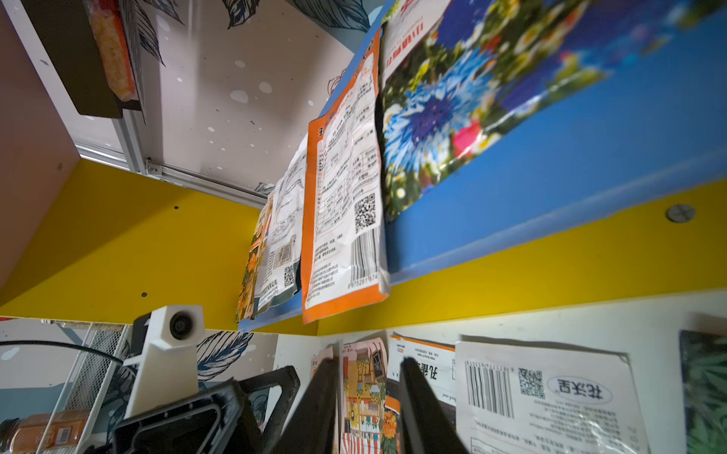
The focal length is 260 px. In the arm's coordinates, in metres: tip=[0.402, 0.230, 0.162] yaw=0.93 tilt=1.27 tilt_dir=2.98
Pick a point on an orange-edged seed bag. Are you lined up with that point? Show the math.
Orange-edged seed bag: at (341, 220)
Spot straight below the gripper: (551, 381)
Error right in the image ≈ -0.021 m
Error up in the image ≈ 0.072 m
Image right, in the arm's axes = (cos(yaw), sin(yaw)) = (cos(0.93), sin(0.93)) = (0.598, 0.802)
Image up, in the arm's axes = (-sin(yaw), cos(yaw)) = (-0.802, 0.598)
Move = error right × image right + error up × image up = -0.021 × (0.598, 0.802) + 0.072 × (-0.802, 0.598) = (-0.070, 0.026) m
New position = tip + move = (0.402, 0.230) + (-0.070, 0.026) = (0.332, 0.256) m
Length of the move = √((-0.070)² + 0.026²) = 0.075 m
Lined up (within 0.02 m)? 0.075 ≥ 0.02, so no
